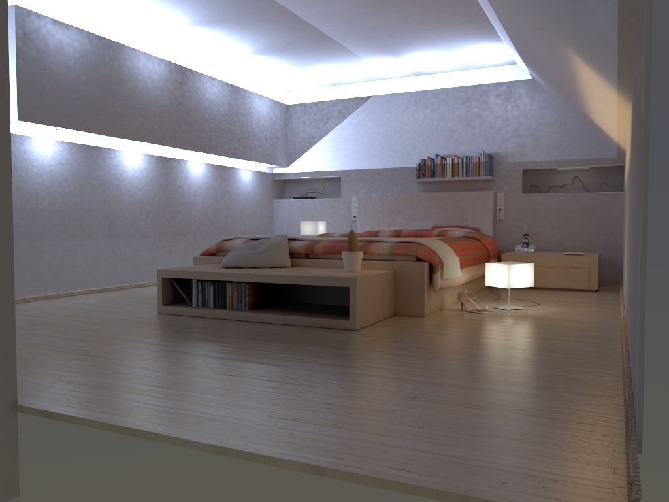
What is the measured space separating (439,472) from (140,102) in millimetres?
4796

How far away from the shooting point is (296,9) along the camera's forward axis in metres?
4.77

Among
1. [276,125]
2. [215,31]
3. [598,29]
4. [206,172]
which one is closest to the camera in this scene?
[598,29]

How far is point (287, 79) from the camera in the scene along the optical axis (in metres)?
7.05

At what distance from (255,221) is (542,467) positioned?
6.25m

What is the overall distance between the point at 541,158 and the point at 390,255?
3.12 metres

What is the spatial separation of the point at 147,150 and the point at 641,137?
4.93m

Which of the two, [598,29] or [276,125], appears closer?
[598,29]

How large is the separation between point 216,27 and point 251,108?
175cm

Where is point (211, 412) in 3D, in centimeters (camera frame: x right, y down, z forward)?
(-40, 52, 189)

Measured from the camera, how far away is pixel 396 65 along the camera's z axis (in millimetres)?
6416

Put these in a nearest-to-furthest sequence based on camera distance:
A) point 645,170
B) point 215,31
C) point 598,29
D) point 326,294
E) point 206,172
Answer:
point 645,170 → point 598,29 → point 326,294 → point 215,31 → point 206,172

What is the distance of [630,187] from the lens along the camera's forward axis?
118 inches

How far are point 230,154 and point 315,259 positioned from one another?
2773 millimetres

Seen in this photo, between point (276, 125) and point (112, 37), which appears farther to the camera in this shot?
point (276, 125)

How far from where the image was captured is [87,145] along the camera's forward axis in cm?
507

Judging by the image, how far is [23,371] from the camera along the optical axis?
241cm

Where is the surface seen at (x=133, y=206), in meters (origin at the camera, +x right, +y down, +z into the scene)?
(-1.93, -0.43, 5.57)

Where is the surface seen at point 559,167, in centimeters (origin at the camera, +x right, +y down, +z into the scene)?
(242, -90, 624)

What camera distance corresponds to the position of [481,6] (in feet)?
15.4

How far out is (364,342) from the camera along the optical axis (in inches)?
119

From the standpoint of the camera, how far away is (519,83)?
6.39 metres

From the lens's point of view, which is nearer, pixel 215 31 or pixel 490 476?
pixel 490 476
